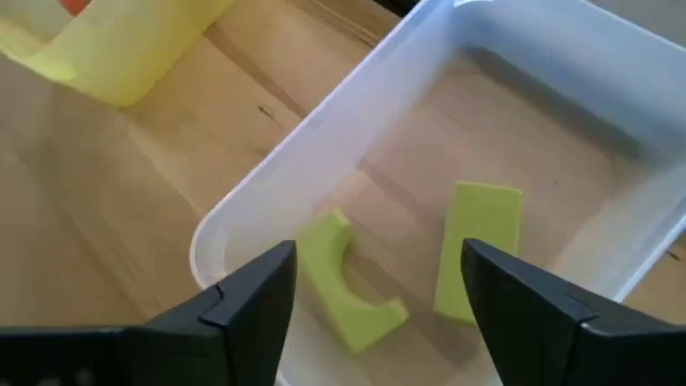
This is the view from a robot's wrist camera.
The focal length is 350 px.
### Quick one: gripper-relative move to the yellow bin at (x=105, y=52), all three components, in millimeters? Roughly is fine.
Left: 163 mm, up: 64 mm, forward: 136 mm

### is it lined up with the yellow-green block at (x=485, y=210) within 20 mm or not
No

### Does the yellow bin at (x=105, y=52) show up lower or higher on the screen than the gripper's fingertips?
Higher

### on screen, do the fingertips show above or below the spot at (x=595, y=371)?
Above

